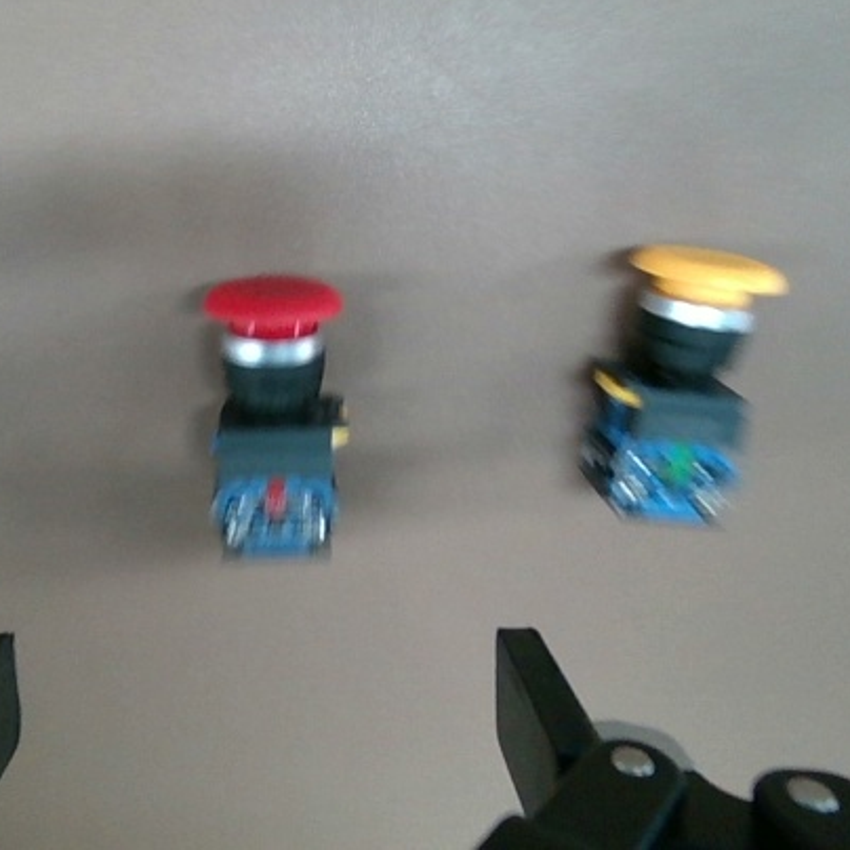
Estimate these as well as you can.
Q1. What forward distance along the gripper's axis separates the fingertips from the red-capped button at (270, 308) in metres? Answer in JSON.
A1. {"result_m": 0.064}

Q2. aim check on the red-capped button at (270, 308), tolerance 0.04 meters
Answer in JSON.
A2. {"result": false}

